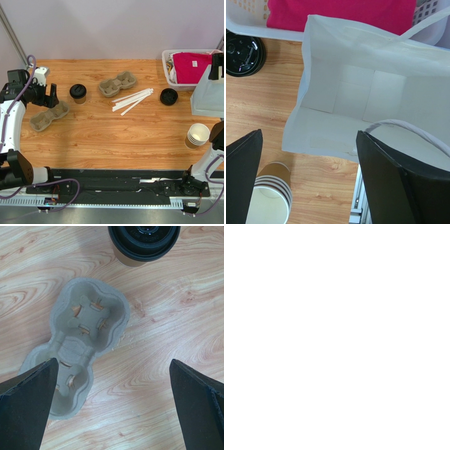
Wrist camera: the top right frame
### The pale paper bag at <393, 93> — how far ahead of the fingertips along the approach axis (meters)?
Close to 0.22 m.

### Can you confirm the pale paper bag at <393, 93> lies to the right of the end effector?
Yes

